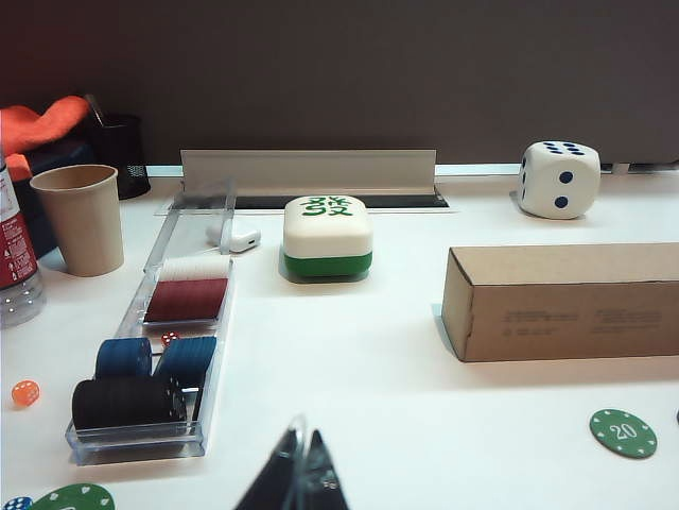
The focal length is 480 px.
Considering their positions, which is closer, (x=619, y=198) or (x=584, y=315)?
(x=584, y=315)

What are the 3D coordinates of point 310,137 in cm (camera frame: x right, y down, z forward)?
(-5.7, -17.7, 71.8)

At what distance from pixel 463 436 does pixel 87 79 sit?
2.161ft

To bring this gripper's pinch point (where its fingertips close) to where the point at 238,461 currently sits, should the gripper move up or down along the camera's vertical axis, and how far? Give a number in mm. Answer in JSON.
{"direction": "down", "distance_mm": 83}

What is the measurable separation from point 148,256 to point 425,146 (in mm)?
433

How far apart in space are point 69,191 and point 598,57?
2.287 ft

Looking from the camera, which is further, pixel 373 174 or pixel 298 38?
pixel 373 174

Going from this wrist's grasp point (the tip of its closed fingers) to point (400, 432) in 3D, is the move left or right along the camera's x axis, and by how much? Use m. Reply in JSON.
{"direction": "right", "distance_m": 0.042}

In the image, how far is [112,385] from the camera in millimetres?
279

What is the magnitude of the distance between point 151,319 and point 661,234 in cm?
57.1

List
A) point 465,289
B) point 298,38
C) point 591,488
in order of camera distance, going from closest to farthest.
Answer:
1. point 591,488
2. point 465,289
3. point 298,38

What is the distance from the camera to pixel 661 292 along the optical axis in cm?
35.1

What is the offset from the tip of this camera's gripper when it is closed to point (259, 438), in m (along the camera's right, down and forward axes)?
(-0.046, 0.075, 0.205)

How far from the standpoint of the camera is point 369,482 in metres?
0.273

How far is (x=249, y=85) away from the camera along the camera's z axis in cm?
67.6

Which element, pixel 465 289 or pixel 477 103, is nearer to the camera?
pixel 465 289

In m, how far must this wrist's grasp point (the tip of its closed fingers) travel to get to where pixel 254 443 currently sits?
0.221

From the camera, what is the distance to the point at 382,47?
66.3 centimetres

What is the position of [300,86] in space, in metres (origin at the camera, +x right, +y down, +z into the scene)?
(-0.067, -0.240, 0.681)

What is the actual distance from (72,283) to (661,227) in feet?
2.187

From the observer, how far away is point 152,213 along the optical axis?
0.625 metres

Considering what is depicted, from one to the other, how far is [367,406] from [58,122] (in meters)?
0.530

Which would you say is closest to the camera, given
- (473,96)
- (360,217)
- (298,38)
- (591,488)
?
(591,488)

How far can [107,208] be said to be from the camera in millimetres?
464

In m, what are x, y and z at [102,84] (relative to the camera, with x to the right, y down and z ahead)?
(-0.337, -0.236, 0.664)

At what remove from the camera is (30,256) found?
0.401m

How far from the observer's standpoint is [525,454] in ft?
0.955
